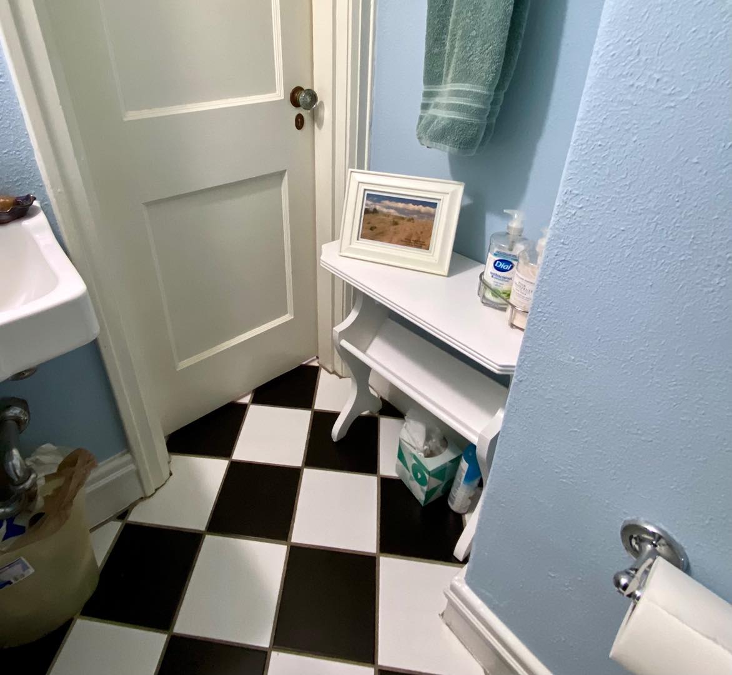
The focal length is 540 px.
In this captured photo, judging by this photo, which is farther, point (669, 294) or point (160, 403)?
point (160, 403)

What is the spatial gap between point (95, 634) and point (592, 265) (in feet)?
4.00

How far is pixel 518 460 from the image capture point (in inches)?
33.3

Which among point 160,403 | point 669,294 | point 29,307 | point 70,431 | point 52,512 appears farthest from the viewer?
point 160,403

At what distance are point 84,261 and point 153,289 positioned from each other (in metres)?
0.32

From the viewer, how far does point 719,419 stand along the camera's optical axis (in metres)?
0.57

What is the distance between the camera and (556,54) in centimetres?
97

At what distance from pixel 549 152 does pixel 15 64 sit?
92 centimetres

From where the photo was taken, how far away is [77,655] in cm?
112

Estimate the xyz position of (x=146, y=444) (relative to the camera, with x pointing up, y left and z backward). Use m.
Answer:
(-0.27, 0.55, -1.37)

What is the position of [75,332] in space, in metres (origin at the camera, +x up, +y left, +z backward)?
(0.01, 0.42, -0.79)

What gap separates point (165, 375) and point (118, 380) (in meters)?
0.30

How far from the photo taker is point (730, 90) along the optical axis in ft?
1.50

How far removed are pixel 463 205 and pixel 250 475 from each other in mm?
911

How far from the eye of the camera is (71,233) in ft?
3.31

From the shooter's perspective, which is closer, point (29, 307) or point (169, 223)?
point (29, 307)

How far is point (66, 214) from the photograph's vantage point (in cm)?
99

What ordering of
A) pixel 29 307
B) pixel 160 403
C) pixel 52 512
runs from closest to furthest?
pixel 29 307 < pixel 52 512 < pixel 160 403

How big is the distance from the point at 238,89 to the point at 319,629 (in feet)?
4.06

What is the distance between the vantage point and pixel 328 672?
110 centimetres

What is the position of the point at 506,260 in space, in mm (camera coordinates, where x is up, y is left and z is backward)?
(150, -273, -1058)

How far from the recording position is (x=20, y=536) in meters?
1.00
